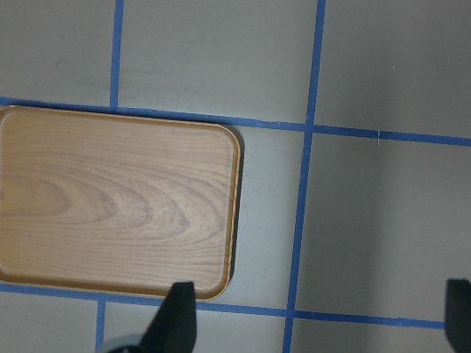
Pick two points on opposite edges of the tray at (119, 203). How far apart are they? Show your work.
Physical size ≈ 22.3 cm
Edge pixels: (107, 290), (123, 116)
Size in the image = √((123 − 107)² + (290 − 116)²) = 175 px
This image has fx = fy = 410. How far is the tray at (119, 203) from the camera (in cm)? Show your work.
Distance = focal length × physical size ÷ size in the image = 410 × 22.3 ÷ 175 = 52.2 cm
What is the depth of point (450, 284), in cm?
14.5
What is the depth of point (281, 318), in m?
0.527
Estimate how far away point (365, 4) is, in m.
0.497
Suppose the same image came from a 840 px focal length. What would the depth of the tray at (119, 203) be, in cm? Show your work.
Distance = focal length × physical size ÷ size in the image = 840 × 22.3 ÷ 175 = 107.0 cm
